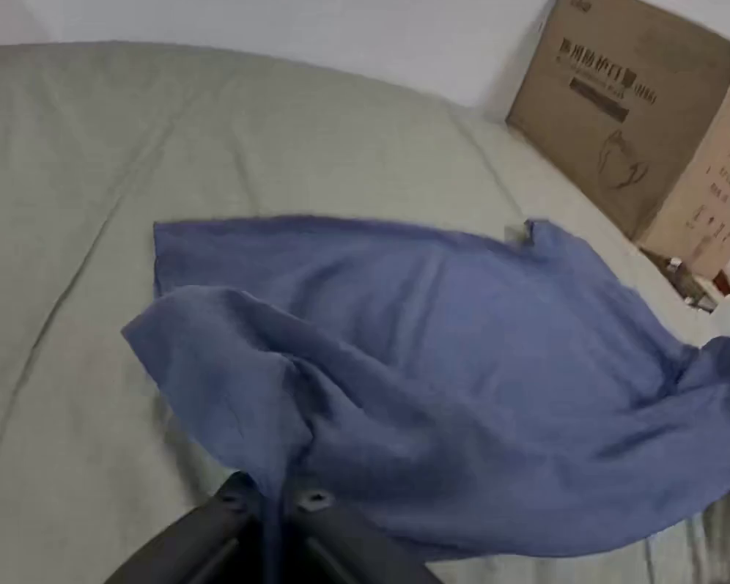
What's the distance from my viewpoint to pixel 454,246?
Around 16.3 inches.
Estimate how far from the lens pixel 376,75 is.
Around 40.1 inches.
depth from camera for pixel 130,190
Around 13.3 inches.
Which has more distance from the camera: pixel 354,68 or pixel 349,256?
Pixel 354,68.
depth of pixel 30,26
Around 24.8 inches.
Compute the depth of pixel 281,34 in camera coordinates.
Around 34.5 inches.
